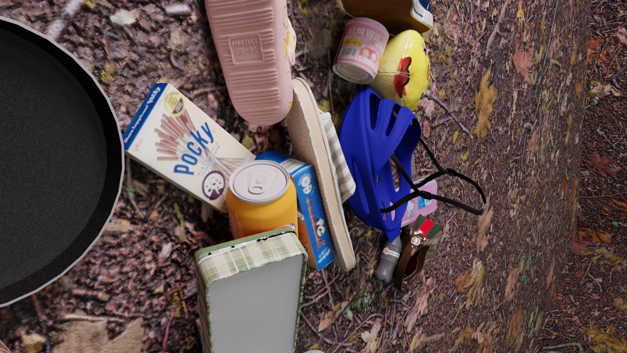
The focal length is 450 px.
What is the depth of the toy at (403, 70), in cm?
75.0
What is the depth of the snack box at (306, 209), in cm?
59.4
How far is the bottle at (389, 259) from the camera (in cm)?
88.4
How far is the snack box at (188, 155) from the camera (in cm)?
49.5
